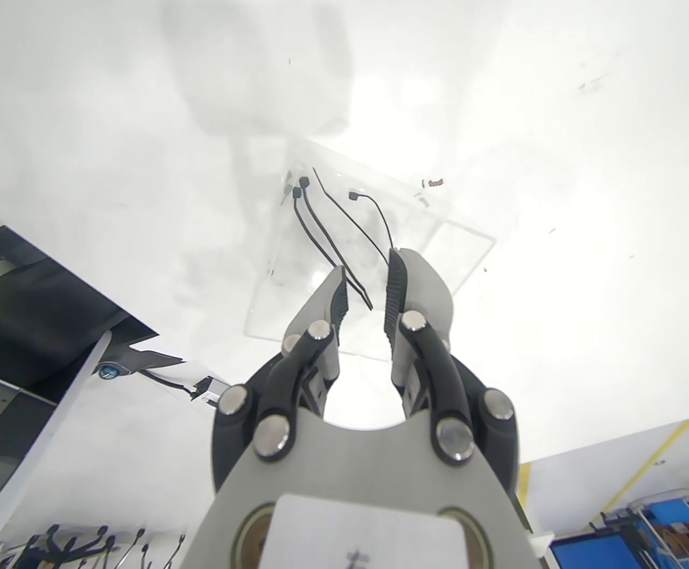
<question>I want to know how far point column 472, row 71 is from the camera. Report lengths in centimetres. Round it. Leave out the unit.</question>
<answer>11</answer>
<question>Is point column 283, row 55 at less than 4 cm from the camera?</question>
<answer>Nope.</answer>
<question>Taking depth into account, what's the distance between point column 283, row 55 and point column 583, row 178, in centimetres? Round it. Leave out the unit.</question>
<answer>17</answer>
